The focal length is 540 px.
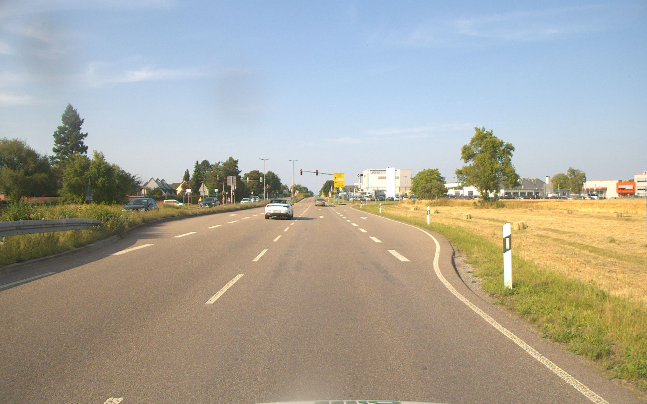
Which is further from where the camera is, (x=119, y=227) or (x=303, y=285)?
(x=119, y=227)

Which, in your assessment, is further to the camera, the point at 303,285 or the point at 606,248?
the point at 606,248

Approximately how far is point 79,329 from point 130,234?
15779mm

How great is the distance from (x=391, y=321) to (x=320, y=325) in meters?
0.91

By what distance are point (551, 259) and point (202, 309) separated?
12269 millimetres

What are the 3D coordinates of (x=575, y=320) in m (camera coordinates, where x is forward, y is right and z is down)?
(6.99, 3.16, 1.49)

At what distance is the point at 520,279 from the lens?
412 inches

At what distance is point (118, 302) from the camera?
7.49 m

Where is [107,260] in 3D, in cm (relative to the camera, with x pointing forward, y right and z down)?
(1273, -518, 137)

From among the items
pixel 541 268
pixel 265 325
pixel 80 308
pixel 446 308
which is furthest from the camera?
pixel 541 268

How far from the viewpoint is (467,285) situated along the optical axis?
982 centimetres

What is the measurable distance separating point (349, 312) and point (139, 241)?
12351 millimetres

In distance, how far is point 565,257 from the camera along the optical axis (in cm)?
1564

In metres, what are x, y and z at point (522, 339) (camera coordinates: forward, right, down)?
(6.01, 2.14, 1.49)

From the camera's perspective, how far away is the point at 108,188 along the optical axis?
74.6 meters

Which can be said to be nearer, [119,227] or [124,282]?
[124,282]

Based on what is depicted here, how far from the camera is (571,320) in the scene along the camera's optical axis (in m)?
6.92

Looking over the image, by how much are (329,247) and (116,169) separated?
6568 cm

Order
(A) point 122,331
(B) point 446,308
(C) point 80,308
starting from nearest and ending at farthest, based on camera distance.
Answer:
(A) point 122,331 → (C) point 80,308 → (B) point 446,308

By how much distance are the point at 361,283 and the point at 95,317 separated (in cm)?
464

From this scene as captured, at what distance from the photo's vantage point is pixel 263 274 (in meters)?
10.6

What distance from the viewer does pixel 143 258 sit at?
525 inches

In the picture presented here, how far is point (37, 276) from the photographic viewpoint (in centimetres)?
993
